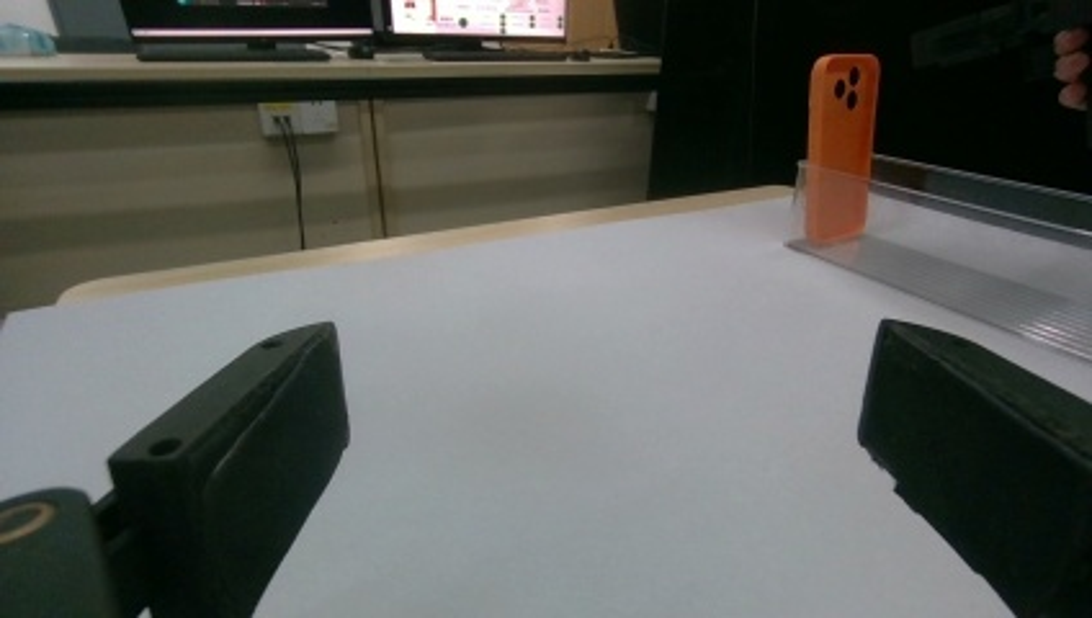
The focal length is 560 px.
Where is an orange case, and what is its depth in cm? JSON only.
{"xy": [843, 96], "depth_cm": 45.0}
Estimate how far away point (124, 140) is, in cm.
115.7
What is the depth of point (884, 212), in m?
0.405
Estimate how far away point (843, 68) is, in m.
0.443
